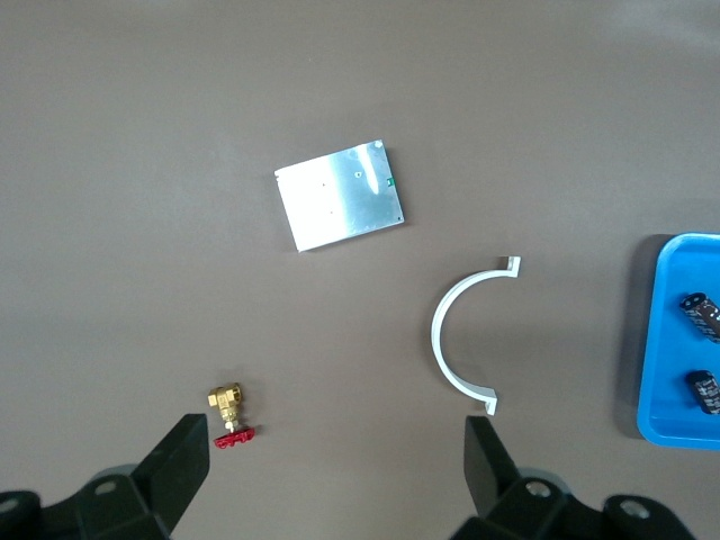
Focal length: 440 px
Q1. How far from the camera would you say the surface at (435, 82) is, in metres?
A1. Approx. 0.527 metres

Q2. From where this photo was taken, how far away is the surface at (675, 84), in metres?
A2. Approx. 0.519 metres

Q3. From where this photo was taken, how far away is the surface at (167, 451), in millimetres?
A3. Approx. 123 millimetres

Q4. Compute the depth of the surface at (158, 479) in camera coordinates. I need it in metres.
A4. Approx. 0.116 metres

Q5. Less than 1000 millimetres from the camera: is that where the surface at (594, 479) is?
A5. Yes

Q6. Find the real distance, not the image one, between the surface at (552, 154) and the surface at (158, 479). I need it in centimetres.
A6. Approx. 54.4 centimetres

